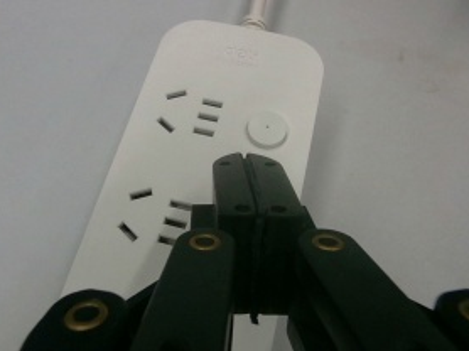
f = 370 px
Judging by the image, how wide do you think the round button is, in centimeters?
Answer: 1.5cm.
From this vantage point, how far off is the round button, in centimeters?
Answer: 13.3cm.
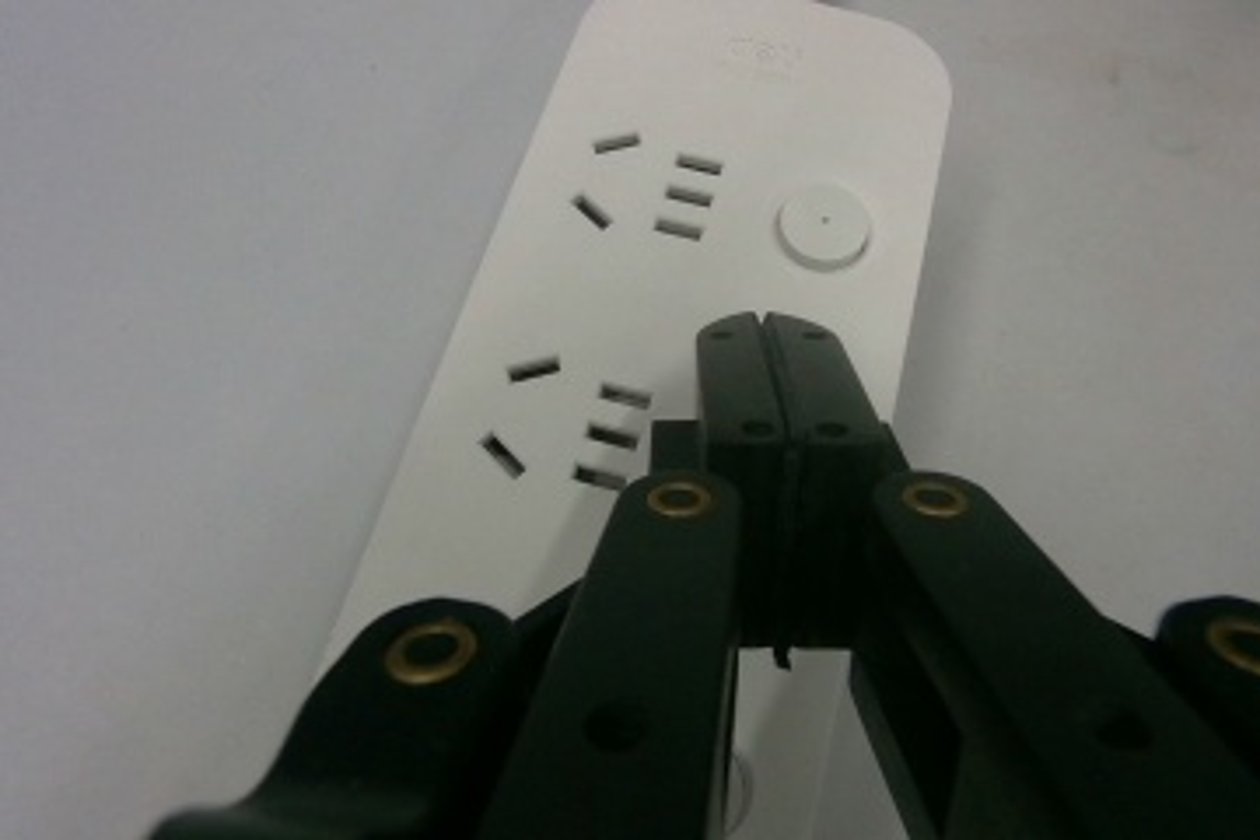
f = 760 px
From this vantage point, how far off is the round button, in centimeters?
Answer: 12.1cm.
